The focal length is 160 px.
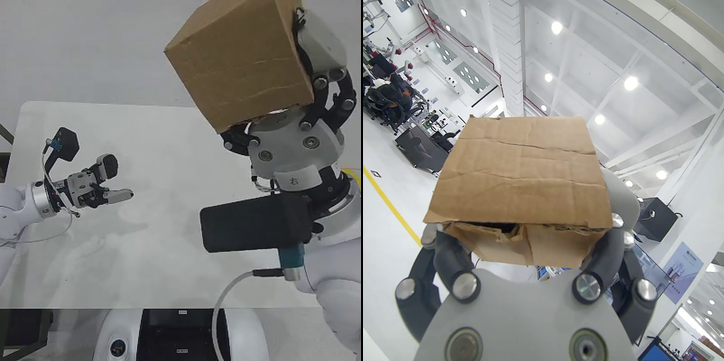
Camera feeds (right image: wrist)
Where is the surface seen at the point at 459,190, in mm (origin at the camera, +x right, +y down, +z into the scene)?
(-41, 5, 76)

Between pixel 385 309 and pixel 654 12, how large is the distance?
4132 mm

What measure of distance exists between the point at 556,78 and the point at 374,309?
543.7 centimetres

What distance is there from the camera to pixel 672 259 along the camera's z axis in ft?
6.747

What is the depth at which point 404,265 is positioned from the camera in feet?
4.788

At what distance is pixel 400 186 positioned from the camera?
2377mm

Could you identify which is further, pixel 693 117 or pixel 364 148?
pixel 693 117

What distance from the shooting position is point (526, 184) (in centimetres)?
7.8

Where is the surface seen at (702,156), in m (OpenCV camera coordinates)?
(2.331, -0.339, 2.393)

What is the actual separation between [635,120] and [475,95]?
5.799m

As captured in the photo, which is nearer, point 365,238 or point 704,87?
point 365,238

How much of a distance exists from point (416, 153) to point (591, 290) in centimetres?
436.0

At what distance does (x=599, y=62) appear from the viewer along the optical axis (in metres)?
3.434

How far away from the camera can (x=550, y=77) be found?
473.5 cm

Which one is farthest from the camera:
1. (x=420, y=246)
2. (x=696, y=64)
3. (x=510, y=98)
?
(x=510, y=98)

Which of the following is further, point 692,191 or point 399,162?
point 399,162

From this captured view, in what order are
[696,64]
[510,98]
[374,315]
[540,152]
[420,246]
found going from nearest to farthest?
[540,152] → [374,315] → [420,246] → [696,64] → [510,98]

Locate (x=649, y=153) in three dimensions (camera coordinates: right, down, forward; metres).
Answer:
(2.755, -0.700, 4.369)

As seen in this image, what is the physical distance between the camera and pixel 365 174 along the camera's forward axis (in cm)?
190.6

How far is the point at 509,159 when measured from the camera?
0.087 metres

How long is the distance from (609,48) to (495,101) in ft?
16.252

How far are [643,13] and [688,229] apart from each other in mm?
2882

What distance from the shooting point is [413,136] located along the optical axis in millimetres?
3335
